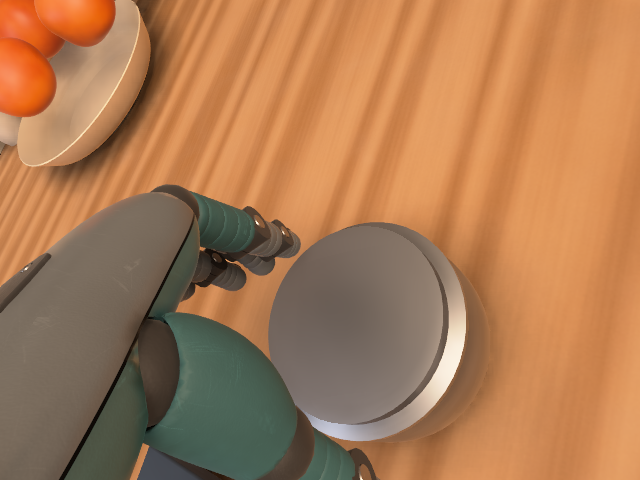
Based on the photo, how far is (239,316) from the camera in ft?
1.214

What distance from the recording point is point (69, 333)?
80mm

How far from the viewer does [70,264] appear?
9.6 centimetres

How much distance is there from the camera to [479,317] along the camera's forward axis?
0.233 m

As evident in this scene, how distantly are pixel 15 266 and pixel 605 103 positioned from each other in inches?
27.28

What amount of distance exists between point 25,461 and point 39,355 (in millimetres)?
17

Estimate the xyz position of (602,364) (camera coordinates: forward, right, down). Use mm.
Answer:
(227, 139, 61)

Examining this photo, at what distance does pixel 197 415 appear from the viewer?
0.094 metres

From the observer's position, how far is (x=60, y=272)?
0.307ft

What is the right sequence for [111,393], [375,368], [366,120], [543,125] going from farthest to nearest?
[366,120] → [543,125] → [375,368] → [111,393]

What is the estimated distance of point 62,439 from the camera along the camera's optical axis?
6.9 centimetres

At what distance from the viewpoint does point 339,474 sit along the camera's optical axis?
0.132 m

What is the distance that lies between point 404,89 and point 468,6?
7.9cm

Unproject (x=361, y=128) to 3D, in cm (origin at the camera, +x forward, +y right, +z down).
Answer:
(37.1, 3.3, -9.0)

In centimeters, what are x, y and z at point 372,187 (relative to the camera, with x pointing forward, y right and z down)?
(34.4, 3.9, -3.9)

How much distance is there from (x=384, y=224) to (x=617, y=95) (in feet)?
0.524

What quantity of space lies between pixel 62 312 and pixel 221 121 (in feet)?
1.401

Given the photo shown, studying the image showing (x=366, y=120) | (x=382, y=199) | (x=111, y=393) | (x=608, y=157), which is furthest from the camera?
(x=366, y=120)

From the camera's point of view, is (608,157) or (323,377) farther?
(608,157)

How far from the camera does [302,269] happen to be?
25.8 cm

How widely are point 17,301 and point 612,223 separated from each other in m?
0.268

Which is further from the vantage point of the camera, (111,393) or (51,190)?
(51,190)
